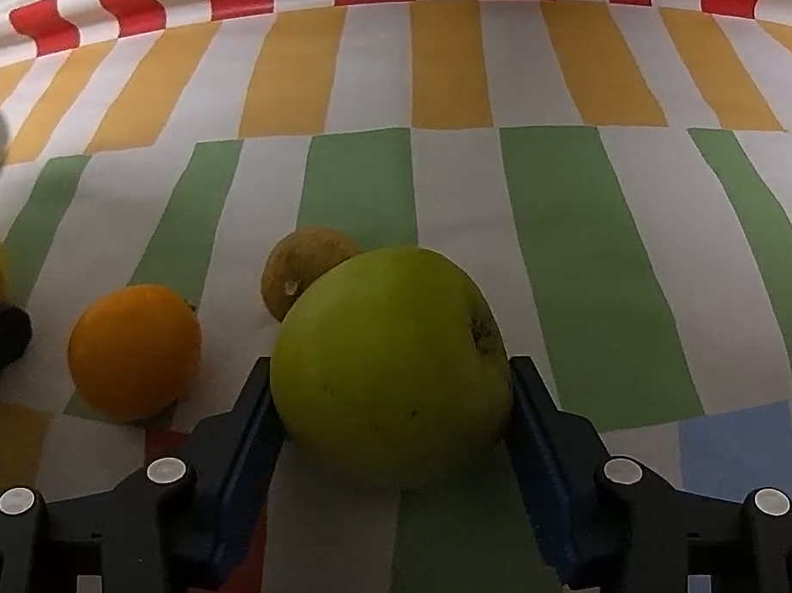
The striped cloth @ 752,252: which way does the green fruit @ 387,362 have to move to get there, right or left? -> right
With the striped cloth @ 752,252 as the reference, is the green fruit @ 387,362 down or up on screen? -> down
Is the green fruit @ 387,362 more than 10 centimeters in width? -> no
